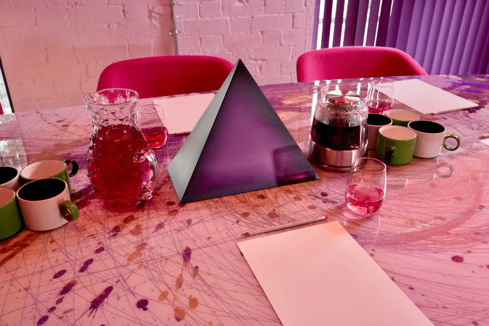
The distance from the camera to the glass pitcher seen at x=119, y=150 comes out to 100.5 cm.
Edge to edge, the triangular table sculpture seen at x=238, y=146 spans 26.5 cm.
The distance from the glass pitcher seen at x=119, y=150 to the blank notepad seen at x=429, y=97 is 100.1 cm.
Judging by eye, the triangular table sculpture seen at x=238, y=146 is 109.8 cm from the camera.
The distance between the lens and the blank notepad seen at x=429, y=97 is 158.7 cm.
